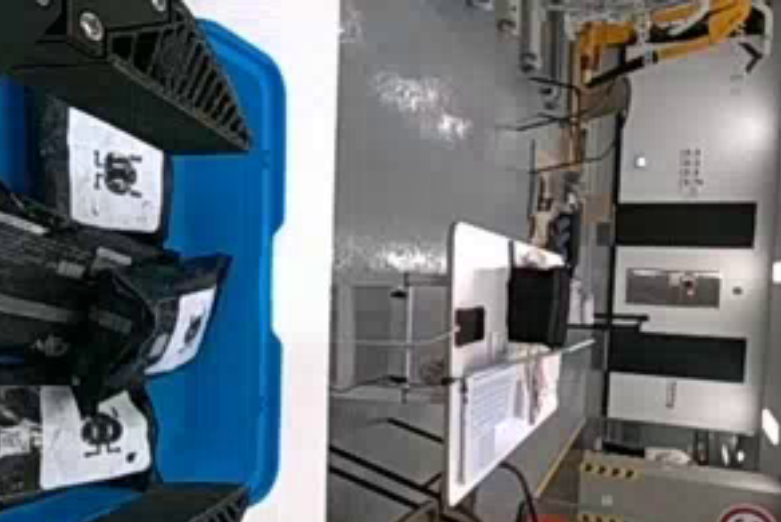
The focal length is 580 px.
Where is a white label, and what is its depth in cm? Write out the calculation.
Pixel: (113, 161)
Edge pixels: (71, 169), (162, 174)
Span in pixels = √((162 − 71)² + (174 − 169)²) = 91 px
Actual span ≈ 5.2 cm
Depth = focal length × actual span ÷ span in pixels = 580 × 5.2 ÷ 91 = 33.1 cm
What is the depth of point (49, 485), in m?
0.312
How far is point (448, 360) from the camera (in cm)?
117.0
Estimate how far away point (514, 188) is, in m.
4.345
